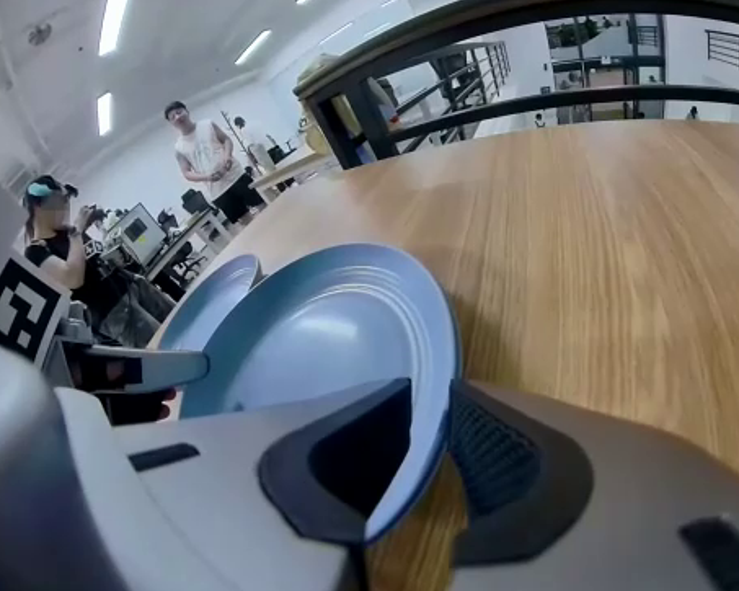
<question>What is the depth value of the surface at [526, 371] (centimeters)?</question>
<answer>From the viewpoint of this photo, the surface at [526, 371] is 12.7 centimeters away.</answer>
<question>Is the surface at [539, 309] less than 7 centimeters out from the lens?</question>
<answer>No</answer>
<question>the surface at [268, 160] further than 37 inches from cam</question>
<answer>Yes</answer>
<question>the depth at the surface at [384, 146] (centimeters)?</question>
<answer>The surface at [384, 146] is at a depth of 60.5 centimeters.</answer>
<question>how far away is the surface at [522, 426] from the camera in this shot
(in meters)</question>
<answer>The surface at [522, 426] is at a depth of 0.061 meters.</answer>
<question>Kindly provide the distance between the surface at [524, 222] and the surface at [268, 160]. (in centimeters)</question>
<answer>The distance separating the surface at [524, 222] and the surface at [268, 160] is roughly 165.1 centimeters.</answer>
